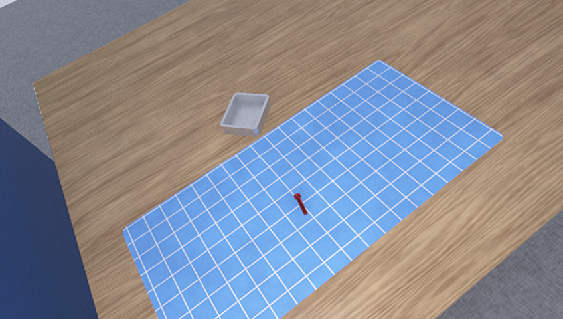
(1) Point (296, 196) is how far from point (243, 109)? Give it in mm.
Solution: 260
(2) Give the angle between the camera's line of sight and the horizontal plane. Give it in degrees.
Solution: 53
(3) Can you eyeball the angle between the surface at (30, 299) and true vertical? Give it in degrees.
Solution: 0
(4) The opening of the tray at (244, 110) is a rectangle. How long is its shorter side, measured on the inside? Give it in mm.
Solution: 72
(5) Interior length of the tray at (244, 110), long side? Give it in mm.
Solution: 86
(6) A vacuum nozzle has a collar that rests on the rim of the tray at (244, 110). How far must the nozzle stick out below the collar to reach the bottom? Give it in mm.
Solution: 19
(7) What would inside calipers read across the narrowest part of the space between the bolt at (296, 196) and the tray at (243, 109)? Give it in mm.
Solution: 169
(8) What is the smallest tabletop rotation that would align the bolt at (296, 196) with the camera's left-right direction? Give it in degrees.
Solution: 69
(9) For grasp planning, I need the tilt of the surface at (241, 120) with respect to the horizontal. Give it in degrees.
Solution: 0
